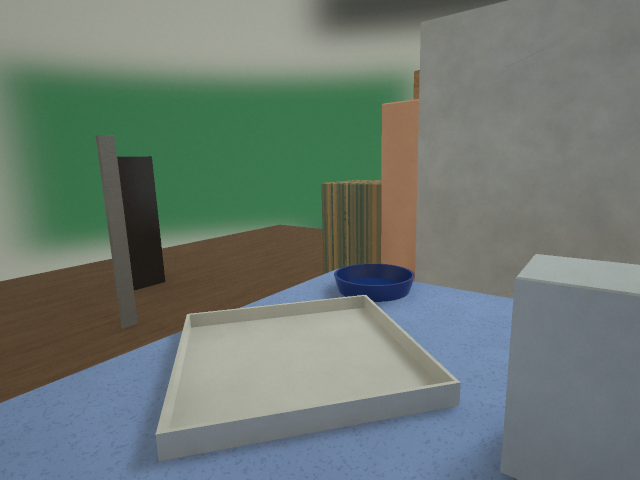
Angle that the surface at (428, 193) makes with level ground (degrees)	90°
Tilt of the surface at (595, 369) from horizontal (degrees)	90°
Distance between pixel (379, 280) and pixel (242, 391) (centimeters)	26 cm
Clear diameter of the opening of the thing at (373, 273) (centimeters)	8 cm
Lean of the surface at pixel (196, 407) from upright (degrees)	90°
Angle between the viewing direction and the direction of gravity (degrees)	79°
